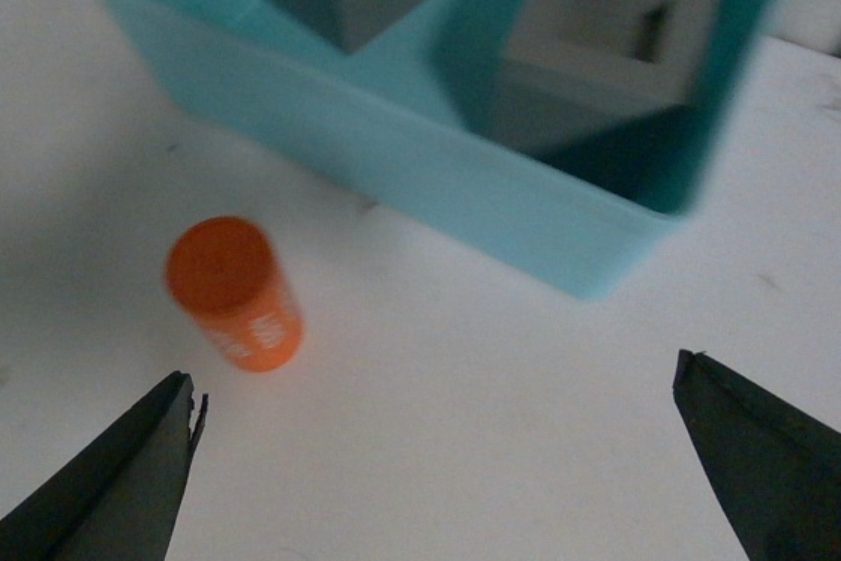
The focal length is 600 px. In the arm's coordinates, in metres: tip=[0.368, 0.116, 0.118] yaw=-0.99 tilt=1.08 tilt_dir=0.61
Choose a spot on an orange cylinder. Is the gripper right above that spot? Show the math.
Orange cylinder: at (237, 291)
Spot straight below the gripper: (399, 521)
Offset right in the image ≈ -0.063 m
Offset up in the image ≈ 0.073 m
Image right, in the arm's axes = (cos(yaw), sin(yaw)) = (cos(-0.99), sin(-0.99)) = (0.549, -0.836)
Image up, in the arm's axes = (-sin(yaw), cos(yaw)) = (0.836, 0.549)
Move = offset right × image right + offset up × image up = -0.063 × (0.549, -0.836) + 0.073 × (0.836, 0.549) = (0.026, 0.093) m
New position = tip + move = (0.368, 0.116) + (0.026, 0.093) = (0.394, 0.209) m
Length of the move = √(0.026² + 0.093²) = 0.097 m
Lined up (within 0.02 m)? 0.097 ≥ 0.02, so no
